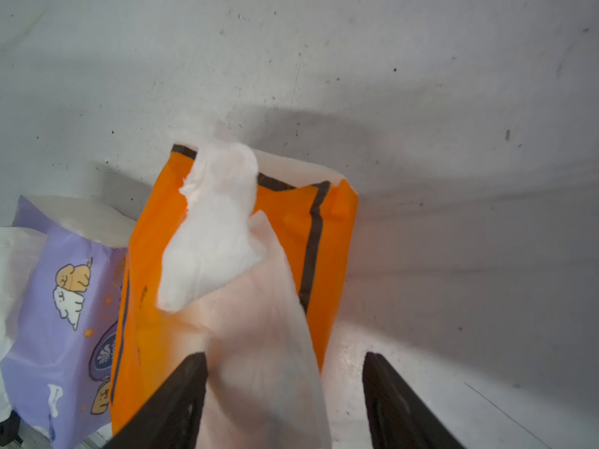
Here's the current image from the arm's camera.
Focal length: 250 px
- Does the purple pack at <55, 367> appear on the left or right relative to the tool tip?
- The purple pack at <55, 367>? left.
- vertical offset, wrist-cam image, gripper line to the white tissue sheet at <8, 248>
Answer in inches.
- A correction of 0.3 inches up.
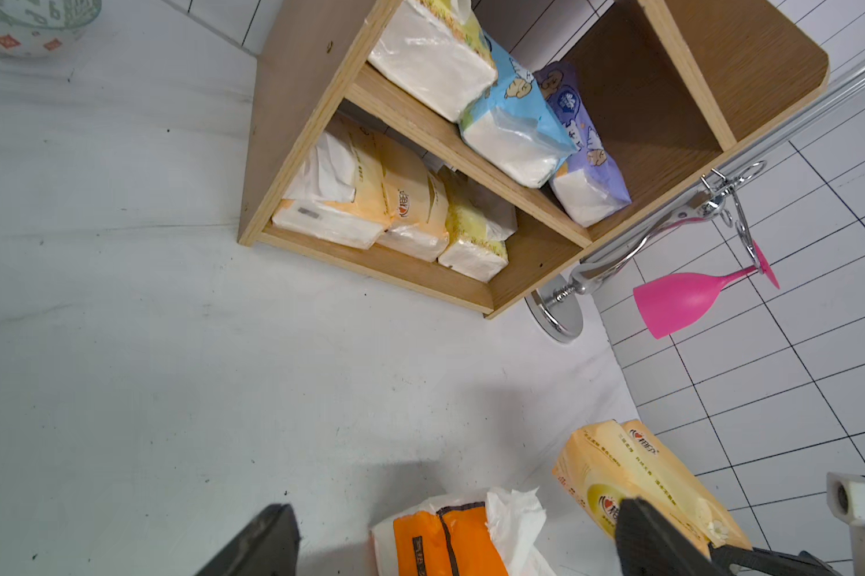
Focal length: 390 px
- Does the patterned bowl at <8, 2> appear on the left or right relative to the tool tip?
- The patterned bowl at <8, 2>? left.
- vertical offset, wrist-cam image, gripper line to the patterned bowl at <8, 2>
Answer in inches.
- A correction of 5.5 inches up.
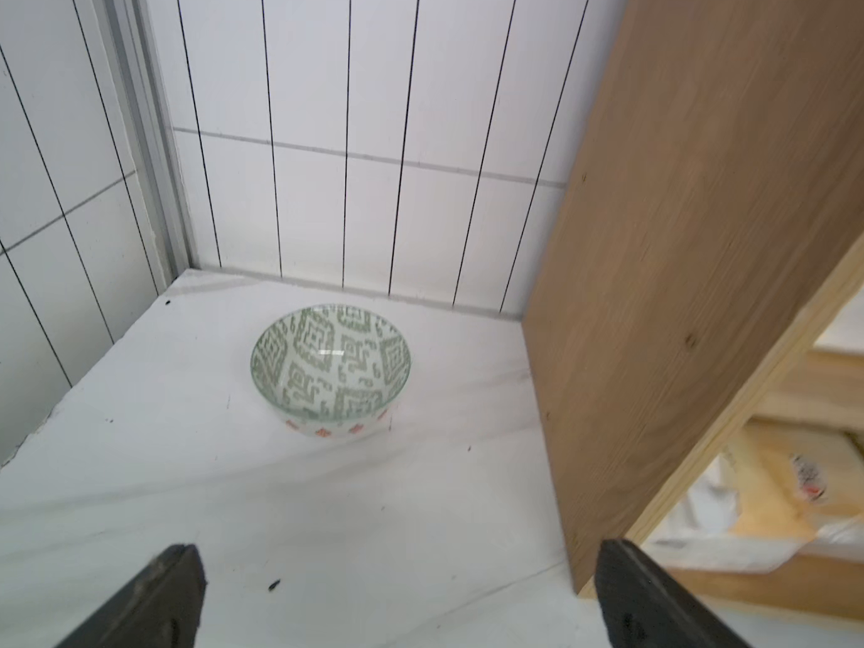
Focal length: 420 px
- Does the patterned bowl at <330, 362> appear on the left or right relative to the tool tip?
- The patterned bowl at <330, 362>? left.
